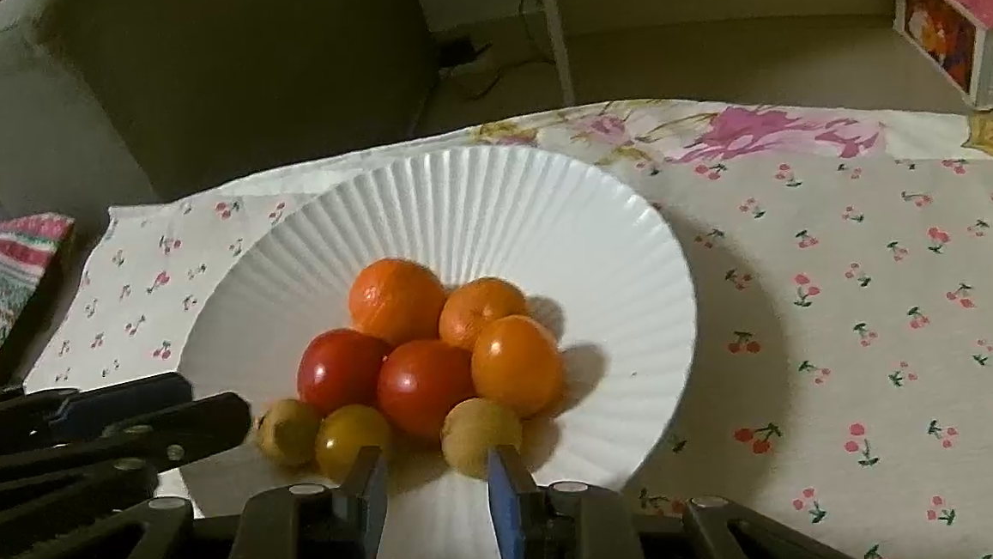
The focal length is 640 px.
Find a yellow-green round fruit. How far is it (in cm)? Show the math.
Location: (479, 424)
Endpoints: (446, 459), (509, 410)
Size in pixels = √((509 − 446)² + (459 − 410)²) = 80 px
Actual size ≈ 2.6 cm
Depth = focal length × actual size ÷ size in pixels = 640 × 2.6 ÷ 80 = 20.8 cm
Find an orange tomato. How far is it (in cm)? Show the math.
Location: (517, 366)
Endpoints: (517, 315), (517, 414)
Size in pixels = 414 − 315 = 99 px
Actual size ≈ 3.4 cm
Depth = focal length × actual size ÷ size in pixels = 640 × 3.4 ÷ 99 = 22.0 cm
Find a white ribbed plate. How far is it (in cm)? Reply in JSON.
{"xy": [598, 261], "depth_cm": 25.4}
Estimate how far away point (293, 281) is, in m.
0.300
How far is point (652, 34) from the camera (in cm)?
109.5
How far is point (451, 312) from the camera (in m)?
0.251
